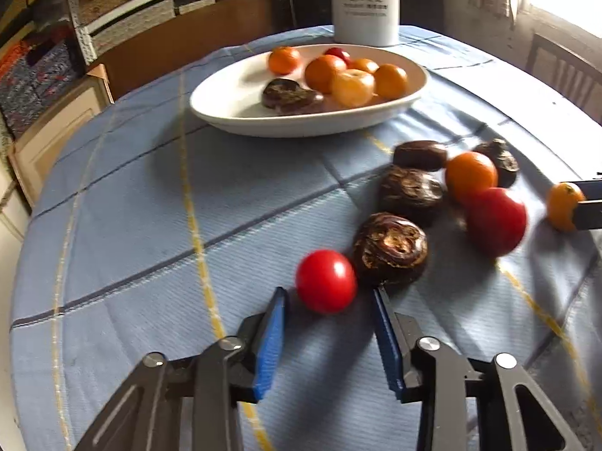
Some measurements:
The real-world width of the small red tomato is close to 3 centimetres.
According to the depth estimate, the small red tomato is 11 centimetres from the camera.
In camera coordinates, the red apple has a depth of 12 centimetres.
